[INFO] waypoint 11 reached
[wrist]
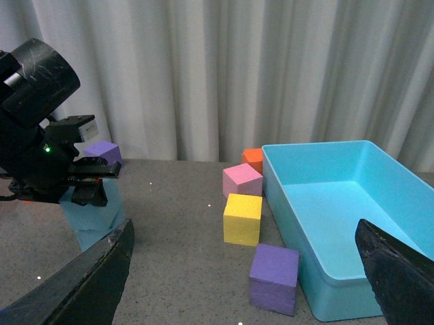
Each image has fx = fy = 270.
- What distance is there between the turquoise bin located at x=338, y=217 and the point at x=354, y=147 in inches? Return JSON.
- {"value_in": 6.6}
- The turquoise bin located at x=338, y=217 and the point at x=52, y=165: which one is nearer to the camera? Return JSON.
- {"value": "point at x=52, y=165"}
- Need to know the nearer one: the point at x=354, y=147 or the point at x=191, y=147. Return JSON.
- {"value": "point at x=354, y=147"}
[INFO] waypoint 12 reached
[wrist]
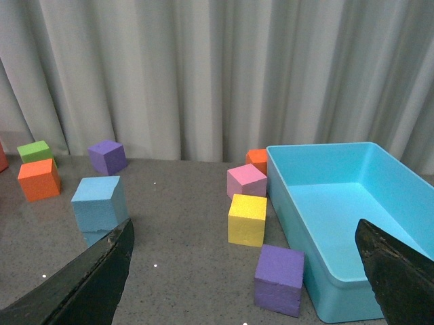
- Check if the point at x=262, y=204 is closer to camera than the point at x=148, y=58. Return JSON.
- {"value": true}
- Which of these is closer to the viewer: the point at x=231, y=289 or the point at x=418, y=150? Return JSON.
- {"value": "point at x=231, y=289"}
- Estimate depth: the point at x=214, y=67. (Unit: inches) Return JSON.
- {"value_in": 23.4}
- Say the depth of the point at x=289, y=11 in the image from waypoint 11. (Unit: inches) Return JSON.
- {"value_in": 22.5}
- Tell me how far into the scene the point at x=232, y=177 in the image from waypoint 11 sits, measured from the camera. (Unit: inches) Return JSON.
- {"value_in": 20.7}
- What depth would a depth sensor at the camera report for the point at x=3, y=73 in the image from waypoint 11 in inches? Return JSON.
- {"value_in": 9.5}
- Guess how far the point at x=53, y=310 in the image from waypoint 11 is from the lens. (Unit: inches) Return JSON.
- {"value_in": 2.3}
